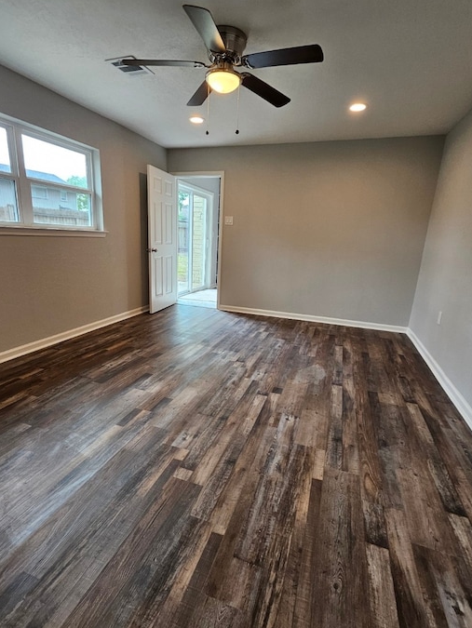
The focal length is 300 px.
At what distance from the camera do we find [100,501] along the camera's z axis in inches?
55.7

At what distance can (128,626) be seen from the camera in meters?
0.97

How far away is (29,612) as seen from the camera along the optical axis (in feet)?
3.25

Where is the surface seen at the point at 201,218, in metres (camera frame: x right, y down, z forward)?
(-0.74, -2.06, 6.54)

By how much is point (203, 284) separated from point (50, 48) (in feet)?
16.1

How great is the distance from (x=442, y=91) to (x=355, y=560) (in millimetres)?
3409

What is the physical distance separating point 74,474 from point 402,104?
12.7ft

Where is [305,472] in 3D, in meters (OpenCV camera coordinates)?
(0.38, 0.87, 1.67)

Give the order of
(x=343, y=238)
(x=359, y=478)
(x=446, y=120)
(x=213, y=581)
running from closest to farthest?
(x=213, y=581)
(x=359, y=478)
(x=446, y=120)
(x=343, y=238)

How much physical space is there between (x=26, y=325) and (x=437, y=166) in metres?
4.95

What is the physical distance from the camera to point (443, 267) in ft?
10.3

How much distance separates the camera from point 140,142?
4.16 meters

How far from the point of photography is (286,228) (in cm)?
448

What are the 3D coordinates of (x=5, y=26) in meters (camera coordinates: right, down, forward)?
(-1.50, -1.87, 1.96)

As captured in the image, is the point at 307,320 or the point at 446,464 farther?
the point at 307,320

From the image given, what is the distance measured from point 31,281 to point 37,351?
70 cm

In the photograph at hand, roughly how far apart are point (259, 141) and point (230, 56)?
2.44 m

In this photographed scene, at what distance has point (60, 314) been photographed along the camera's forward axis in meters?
3.32

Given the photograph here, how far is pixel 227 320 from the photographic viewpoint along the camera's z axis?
14.5ft

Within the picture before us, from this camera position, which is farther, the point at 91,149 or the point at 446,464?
the point at 91,149

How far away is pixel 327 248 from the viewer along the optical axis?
4.36m

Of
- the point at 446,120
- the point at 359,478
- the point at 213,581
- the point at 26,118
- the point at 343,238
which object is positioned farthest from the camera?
the point at 343,238

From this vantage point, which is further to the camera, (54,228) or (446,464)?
(54,228)
